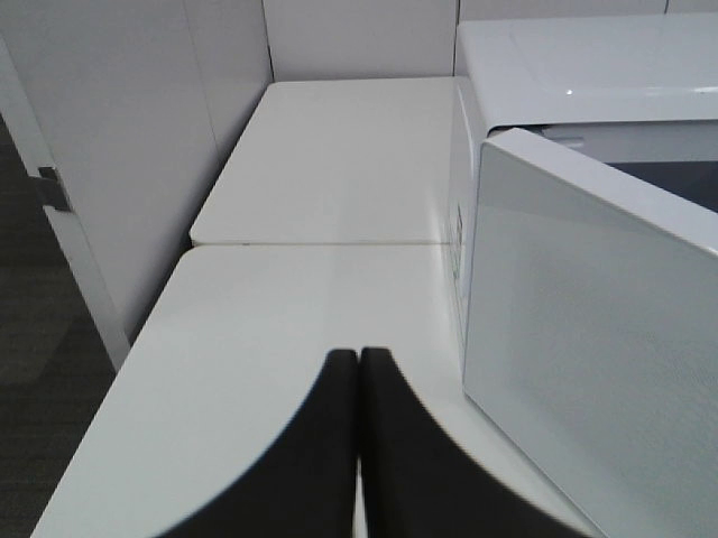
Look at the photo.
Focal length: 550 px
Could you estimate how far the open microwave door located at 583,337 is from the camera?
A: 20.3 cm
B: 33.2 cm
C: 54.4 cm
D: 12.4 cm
B
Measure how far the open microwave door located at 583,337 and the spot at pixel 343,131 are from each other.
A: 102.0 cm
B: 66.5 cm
B
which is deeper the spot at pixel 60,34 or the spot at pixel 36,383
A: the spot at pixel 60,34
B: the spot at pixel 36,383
B
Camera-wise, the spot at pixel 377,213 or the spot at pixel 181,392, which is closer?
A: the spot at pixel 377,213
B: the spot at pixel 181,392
B
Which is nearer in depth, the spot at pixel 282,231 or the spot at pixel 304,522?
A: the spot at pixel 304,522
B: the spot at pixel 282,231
A
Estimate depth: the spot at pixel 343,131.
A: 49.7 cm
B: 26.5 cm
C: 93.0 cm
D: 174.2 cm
C
